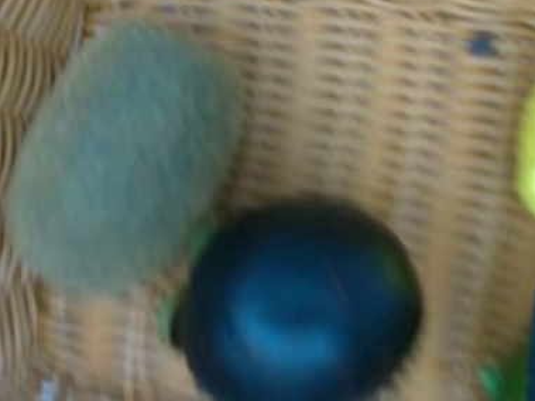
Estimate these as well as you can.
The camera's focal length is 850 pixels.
Prompt: Which way to the black fruit from the tool tip, left or right?
Response: Right.

Prompt: How far does the hand have to reach forward to get level with the black fruit? A rough figure will do.
Response: 67 mm.

